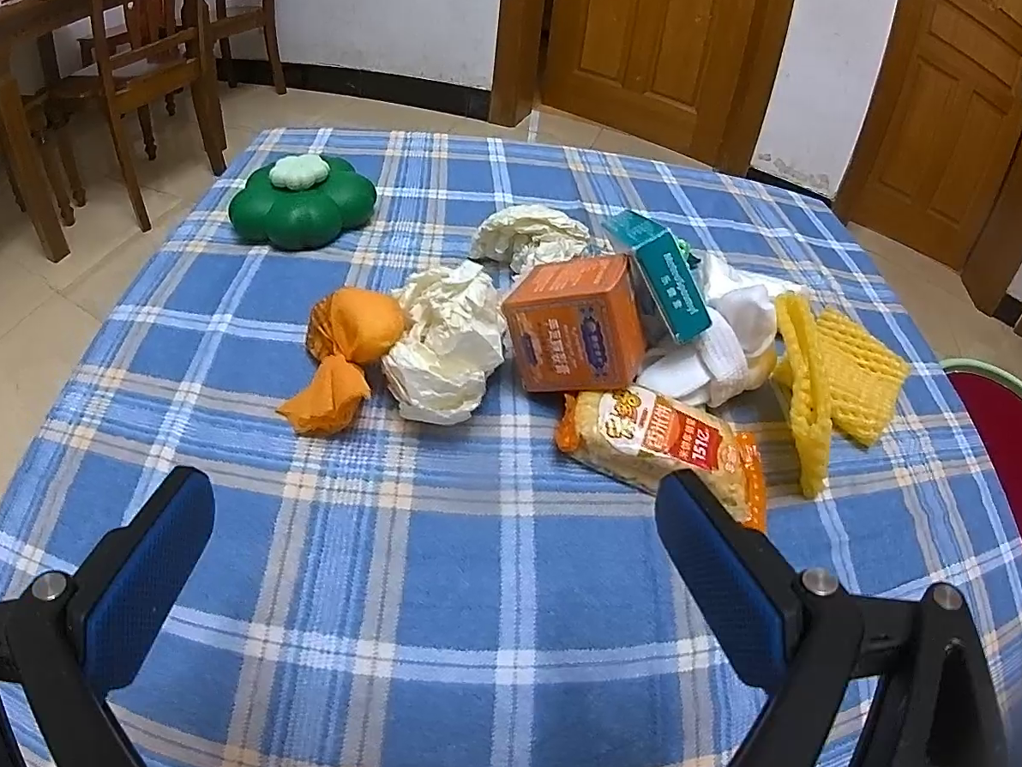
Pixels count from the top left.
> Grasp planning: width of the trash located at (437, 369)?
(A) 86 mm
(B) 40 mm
B
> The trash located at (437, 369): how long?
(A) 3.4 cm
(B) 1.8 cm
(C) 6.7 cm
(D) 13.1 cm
C
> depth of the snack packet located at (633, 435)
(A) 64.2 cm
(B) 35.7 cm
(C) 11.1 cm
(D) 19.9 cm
D
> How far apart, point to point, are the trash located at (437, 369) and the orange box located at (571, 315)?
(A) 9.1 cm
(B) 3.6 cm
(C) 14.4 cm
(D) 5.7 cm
D
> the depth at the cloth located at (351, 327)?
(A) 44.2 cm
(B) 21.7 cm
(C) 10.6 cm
B
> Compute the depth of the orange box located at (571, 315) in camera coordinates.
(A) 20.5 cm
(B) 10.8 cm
A
